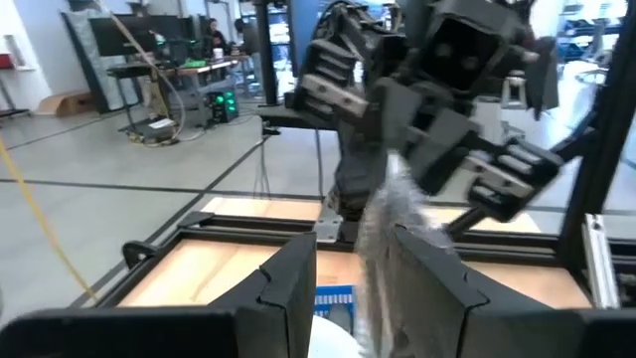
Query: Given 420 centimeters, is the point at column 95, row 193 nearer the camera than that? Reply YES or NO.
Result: YES
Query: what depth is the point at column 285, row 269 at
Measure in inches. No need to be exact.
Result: 3
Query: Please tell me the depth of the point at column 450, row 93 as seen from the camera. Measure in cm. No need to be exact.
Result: 22
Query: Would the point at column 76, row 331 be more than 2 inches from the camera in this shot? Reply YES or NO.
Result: NO
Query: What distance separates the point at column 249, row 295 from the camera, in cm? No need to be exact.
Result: 6
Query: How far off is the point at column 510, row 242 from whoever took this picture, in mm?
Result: 572
